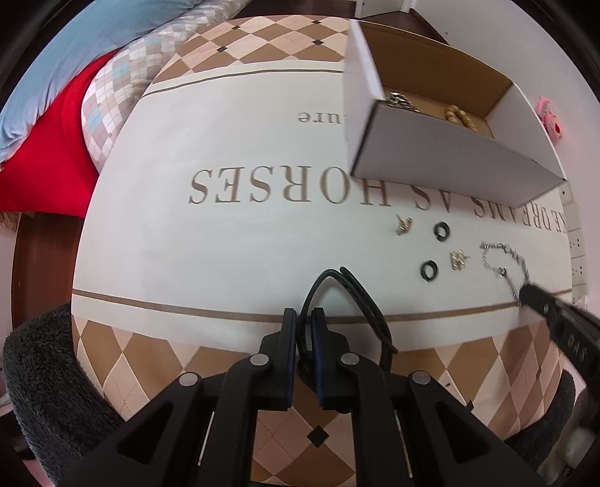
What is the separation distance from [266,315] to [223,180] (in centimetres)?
9.9

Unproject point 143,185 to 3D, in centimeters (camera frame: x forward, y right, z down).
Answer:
(15.5, -13.4, -5.8)

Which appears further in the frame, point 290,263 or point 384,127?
point 290,263

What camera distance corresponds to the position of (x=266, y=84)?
0.175m

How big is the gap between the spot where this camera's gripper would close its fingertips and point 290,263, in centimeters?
3.2

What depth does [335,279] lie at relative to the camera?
0.453 ft

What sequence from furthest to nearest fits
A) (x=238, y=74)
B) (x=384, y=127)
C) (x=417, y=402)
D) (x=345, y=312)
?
(x=238, y=74) → (x=345, y=312) → (x=384, y=127) → (x=417, y=402)

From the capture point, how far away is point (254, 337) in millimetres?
134

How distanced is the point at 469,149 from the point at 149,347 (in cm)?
24.8

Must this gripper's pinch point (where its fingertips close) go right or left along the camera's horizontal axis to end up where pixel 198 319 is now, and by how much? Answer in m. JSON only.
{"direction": "left", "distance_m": 0.067}

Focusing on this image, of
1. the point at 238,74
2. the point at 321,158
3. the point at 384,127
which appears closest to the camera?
the point at 384,127

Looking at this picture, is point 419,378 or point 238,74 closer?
point 419,378

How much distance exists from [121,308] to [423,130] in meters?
0.233

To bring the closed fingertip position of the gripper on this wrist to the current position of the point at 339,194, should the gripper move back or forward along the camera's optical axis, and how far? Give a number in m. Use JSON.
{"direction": "forward", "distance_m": 0.020}

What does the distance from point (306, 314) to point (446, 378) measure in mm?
116

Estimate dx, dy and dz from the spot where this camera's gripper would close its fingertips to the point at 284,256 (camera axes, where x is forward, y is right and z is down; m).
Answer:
(0.013, -0.010, -0.033)

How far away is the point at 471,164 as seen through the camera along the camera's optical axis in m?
0.111

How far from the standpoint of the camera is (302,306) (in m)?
0.137

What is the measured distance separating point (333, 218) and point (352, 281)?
42mm

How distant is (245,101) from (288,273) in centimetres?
15.8

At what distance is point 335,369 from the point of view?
0.073 metres

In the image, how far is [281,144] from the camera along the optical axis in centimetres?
15.9

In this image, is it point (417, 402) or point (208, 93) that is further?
point (208, 93)

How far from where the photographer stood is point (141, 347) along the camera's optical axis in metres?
0.130

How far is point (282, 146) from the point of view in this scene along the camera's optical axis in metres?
0.159

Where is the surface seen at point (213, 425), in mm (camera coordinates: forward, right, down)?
(43, -22, 43)

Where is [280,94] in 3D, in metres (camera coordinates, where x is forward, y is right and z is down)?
(0.171, -0.019, -0.144)
